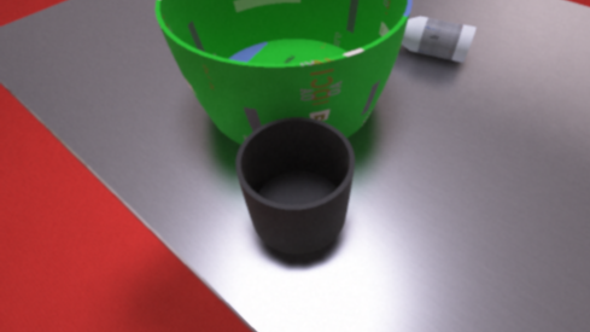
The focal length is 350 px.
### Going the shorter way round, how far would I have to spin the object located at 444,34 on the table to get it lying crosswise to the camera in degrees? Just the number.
25

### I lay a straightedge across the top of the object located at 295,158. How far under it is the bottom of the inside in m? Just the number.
0.069

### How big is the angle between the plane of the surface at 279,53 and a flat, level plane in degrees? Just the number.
0

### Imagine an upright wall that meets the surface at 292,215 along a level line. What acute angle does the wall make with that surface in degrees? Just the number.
1

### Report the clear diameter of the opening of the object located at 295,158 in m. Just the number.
0.084

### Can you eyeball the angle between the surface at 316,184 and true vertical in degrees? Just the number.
90

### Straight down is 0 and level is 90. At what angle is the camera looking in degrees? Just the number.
39

